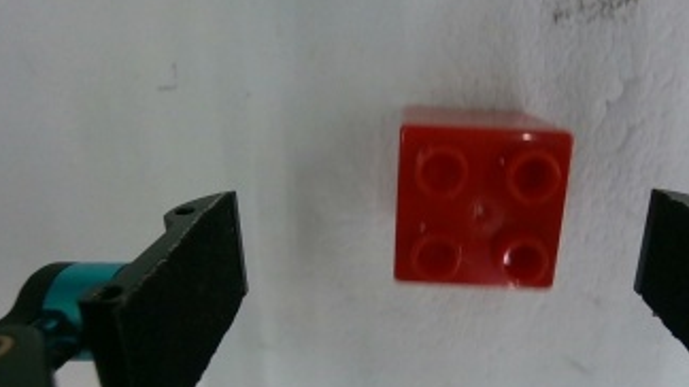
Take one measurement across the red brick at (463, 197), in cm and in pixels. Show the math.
True size ≈ 3.0 cm
Edges: (398, 194), (564, 203)
Size in pixels = √((564 − 398)² + (203 − 194)²) = 166 px
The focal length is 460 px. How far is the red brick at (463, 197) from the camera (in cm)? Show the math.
Depth = focal length × true size ÷ size in pixels = 460 × 3.0 ÷ 166 = 8.3 cm
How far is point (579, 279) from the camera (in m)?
0.136
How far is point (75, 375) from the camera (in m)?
0.150
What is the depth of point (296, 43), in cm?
12.0
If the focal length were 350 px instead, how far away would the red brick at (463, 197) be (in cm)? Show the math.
Depth = focal length × true size ÷ size in pixels = 350 × 3.0 ÷ 166 = 6.3 cm
